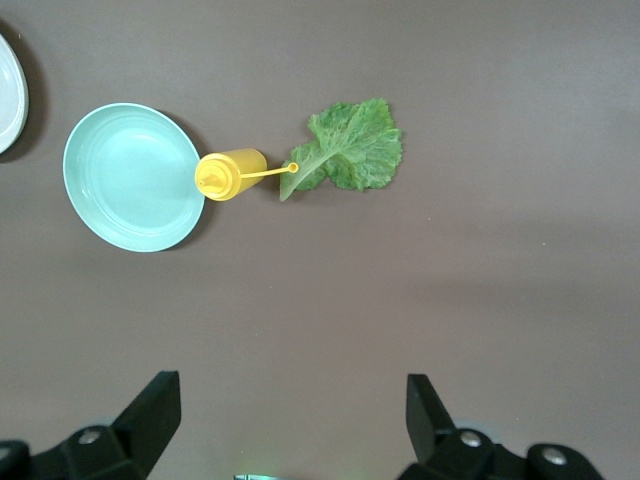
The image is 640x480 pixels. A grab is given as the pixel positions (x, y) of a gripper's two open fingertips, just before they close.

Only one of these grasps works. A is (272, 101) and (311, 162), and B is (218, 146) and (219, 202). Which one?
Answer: B

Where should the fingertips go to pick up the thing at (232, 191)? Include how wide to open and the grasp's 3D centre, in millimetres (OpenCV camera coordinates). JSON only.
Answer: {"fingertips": [[204, 142], [235, 209]], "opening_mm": 75, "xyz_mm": [-106, -68, 403]}

